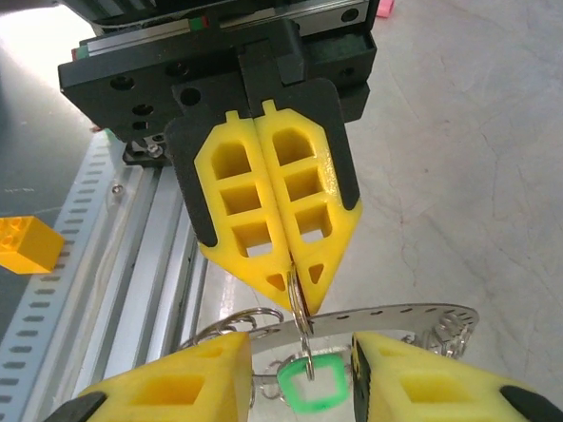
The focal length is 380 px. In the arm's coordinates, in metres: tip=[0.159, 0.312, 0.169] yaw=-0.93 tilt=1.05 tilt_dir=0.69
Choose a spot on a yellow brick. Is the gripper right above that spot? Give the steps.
Yellow brick: at (27, 245)
Going straight down, the gripper lands at: (322, 413)
Offset right in the image ~ -0.217 m
Offset up in the image ~ 0.111 m
Image right, in the arm's axes = (cos(yaw), sin(yaw)) = (cos(-0.93), sin(-0.93)) = (0.598, -0.802)
Image up, in the arm's axes = (-sin(yaw), cos(yaw)) = (0.802, 0.598)
Move = offset right * image right + offset up * image up = -0.217 * (0.598, -0.802) + 0.111 * (0.802, 0.598) = (-0.041, 0.240) m
Goal = tip + move = (0.159, 0.312) + (-0.041, 0.240) = (0.118, 0.552) m
Length of the move = sqrt((-0.041)**2 + 0.240**2) = 0.243 m
Lined up (within 0.02 m)? 0.243 >= 0.02, so no
